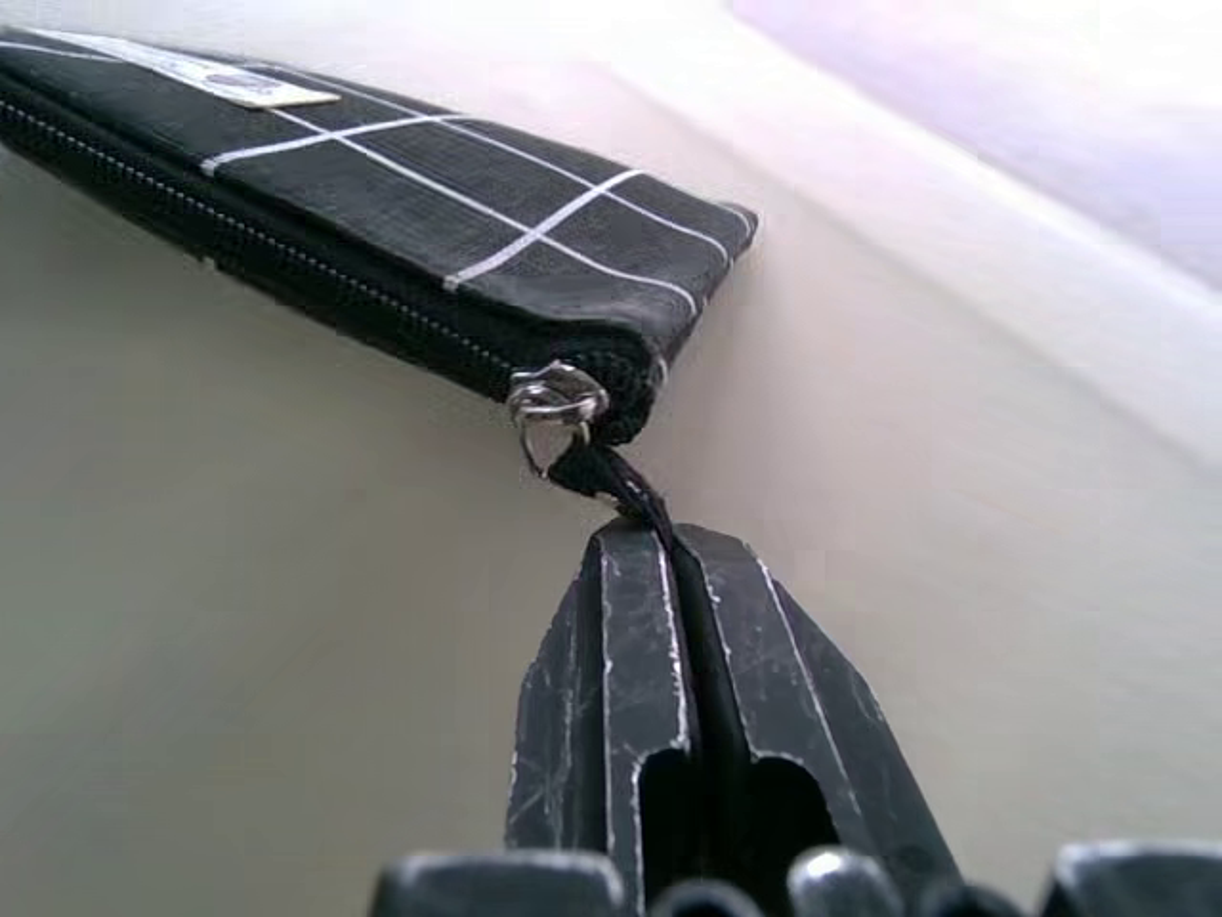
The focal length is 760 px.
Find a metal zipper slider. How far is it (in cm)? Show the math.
Position in the image: (554, 396)
Endpoints: (517, 430), (607, 399)
Size in the image = sqrt((607 - 517)**2 + (430 - 399)**2) = 95 px
Physical size ~ 1.1 cm
Depth = focal length * physical size / size in the image = 760 * 1.1 / 95 = 8.8 cm
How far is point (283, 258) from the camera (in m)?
0.098
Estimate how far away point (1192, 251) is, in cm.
21.7
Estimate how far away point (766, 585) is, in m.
0.073
